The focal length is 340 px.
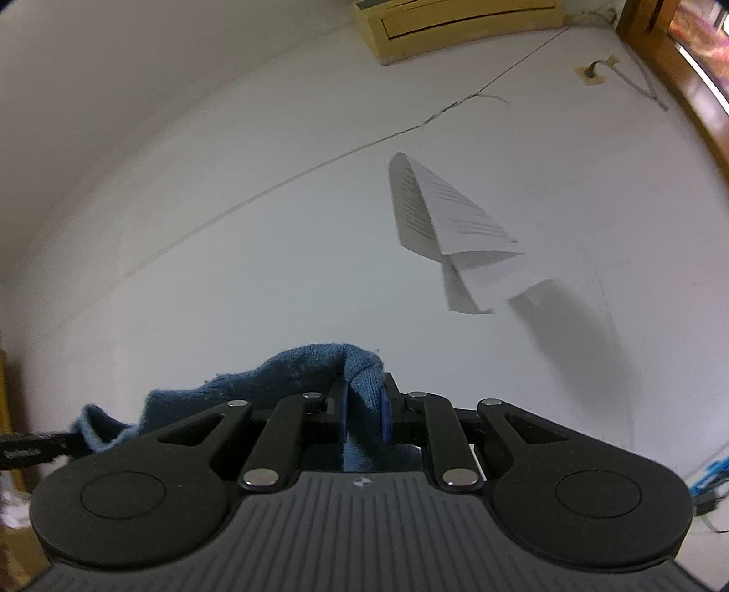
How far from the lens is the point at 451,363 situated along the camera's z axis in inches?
29.58

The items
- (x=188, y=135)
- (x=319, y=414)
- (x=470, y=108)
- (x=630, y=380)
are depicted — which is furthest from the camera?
(x=188, y=135)

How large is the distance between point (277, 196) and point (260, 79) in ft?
2.005

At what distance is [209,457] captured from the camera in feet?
0.196

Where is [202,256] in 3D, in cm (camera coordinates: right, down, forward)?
(-51.0, -13.1, 96.9)

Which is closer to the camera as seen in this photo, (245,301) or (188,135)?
(245,301)

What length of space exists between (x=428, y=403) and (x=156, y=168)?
149.3 cm

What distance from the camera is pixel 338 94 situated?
97.2 cm

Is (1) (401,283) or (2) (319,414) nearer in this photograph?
(2) (319,414)

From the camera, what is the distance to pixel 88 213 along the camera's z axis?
126.2cm

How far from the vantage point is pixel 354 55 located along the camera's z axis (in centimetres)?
99.6

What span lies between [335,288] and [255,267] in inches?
9.77

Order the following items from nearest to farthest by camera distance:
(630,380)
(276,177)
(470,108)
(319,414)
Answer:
(319,414), (630,380), (470,108), (276,177)

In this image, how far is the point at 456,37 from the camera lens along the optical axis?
34.30 inches

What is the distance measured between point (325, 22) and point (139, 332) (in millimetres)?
1397

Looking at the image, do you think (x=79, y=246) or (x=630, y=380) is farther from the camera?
(x=79, y=246)

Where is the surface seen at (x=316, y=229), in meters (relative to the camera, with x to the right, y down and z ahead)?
(-0.129, -0.183, 0.885)

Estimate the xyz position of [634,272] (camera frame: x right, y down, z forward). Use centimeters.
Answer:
(69.0, -6.6, 66.4)

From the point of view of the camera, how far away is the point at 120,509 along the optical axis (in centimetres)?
3.9

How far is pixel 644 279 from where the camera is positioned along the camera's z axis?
65.4cm

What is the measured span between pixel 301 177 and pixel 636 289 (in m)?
0.973

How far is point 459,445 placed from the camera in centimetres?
6.8

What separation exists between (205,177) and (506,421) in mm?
1225
